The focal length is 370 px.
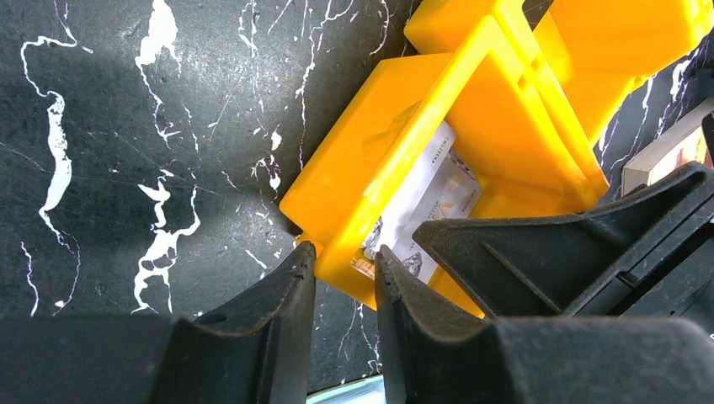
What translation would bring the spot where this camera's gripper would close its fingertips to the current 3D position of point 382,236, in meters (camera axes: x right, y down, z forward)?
(0.022, 0.002, 0.077)

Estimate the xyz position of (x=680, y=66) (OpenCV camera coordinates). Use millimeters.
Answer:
(342, -144, 372)

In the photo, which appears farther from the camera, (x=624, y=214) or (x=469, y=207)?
(x=469, y=207)

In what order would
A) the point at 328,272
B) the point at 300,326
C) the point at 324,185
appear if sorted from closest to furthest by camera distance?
the point at 300,326 → the point at 328,272 → the point at 324,185

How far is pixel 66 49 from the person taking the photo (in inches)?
5.48

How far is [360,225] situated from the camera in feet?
0.436

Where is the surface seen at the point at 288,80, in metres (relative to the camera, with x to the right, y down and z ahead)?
(-0.031, -0.063, 0.183)

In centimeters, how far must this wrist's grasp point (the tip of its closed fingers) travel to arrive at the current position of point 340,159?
4.4

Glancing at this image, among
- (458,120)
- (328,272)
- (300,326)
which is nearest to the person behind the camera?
(300,326)

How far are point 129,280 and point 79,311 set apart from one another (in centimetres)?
2.4

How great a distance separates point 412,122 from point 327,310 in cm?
14.7

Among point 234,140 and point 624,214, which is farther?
point 234,140

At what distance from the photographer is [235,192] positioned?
18.6 centimetres

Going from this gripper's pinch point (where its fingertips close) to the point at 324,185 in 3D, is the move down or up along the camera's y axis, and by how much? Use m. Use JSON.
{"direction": "up", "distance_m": 0.027}

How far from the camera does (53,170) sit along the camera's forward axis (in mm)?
147

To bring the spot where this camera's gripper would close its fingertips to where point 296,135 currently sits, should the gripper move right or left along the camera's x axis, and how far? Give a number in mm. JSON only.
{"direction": "left", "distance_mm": 26}

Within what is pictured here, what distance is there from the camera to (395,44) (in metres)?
0.206

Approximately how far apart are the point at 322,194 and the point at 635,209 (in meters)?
0.130

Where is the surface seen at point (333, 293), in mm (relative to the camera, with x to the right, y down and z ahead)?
(-11, 57, 236)

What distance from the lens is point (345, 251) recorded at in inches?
5.27

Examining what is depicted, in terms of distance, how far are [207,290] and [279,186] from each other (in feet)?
0.222

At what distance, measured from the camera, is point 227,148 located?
0.586 ft

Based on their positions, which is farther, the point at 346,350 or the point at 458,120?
the point at 346,350

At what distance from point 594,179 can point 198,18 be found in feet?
0.708

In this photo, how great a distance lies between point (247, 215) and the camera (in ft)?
0.634

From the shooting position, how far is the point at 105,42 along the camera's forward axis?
14.4 centimetres

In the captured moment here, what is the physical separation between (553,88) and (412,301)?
130 mm
